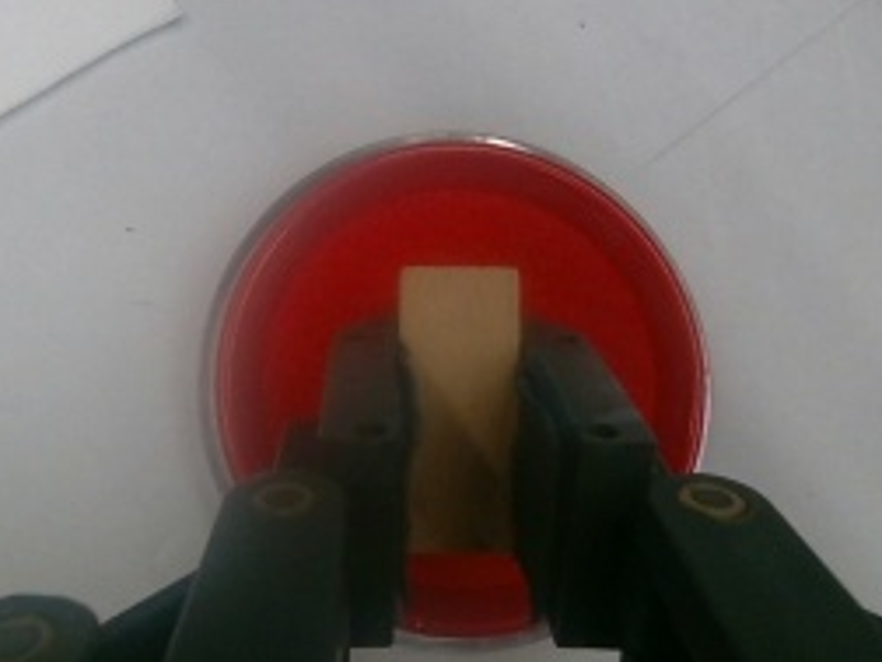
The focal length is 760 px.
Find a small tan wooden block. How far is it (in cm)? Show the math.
Location: (456, 299)
Endpoints: (460, 267), (460, 548)
Apparent size = 548 - 267 = 281 px
True size: about 3.5 cm
Depth = focal length * true size / apparent size = 760 * 3.5 / 281 = 9.5 cm
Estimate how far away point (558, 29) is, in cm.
13.9
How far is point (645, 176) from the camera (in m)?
0.138
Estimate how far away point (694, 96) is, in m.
0.141
